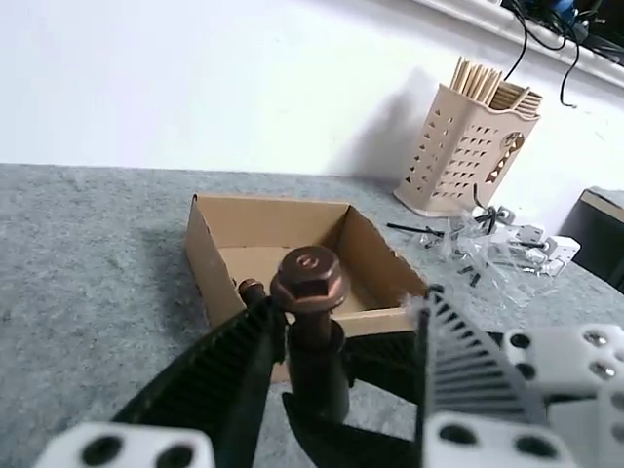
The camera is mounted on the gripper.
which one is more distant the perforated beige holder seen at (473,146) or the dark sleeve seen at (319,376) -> perforated beige holder
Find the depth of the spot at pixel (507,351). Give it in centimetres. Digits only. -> 12.4
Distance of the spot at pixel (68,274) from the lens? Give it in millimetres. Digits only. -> 297
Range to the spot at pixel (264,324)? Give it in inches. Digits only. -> 4.5
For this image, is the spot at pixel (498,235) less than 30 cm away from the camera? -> no
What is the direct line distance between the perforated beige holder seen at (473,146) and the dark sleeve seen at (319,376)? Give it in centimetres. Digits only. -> 50.2
